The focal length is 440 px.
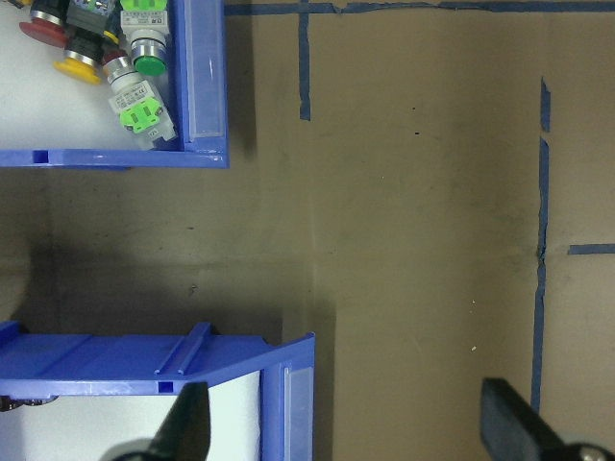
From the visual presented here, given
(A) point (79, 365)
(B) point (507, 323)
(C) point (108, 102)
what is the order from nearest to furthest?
(A) point (79, 365)
(C) point (108, 102)
(B) point (507, 323)

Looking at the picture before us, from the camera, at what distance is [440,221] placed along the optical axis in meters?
0.447

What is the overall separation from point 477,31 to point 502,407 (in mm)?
402

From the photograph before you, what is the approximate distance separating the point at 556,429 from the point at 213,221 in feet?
1.400

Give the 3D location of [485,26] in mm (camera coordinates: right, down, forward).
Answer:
(169, -197, 430)

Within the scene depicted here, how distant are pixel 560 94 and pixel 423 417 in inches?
14.09

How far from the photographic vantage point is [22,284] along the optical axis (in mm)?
435

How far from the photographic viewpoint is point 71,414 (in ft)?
1.378

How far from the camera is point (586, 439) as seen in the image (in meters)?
0.479

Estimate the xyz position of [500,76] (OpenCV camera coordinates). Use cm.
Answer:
(18.5, -15.1, 43.6)

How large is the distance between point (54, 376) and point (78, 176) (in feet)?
0.640

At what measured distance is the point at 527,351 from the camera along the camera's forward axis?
46.6 cm

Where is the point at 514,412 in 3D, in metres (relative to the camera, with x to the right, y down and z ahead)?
(0.055, 0.050, 0.121)

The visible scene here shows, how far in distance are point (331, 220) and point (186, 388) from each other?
0.317 metres

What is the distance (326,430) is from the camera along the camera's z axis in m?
0.465

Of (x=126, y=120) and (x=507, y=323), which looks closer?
(x=126, y=120)

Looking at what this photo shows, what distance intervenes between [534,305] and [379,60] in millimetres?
297

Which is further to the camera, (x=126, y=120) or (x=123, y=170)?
(x=123, y=170)

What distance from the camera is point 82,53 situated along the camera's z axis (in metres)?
0.362

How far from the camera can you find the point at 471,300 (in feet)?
1.501

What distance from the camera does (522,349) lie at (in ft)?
1.528

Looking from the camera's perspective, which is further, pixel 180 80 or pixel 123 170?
pixel 123 170

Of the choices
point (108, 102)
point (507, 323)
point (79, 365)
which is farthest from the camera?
point (507, 323)
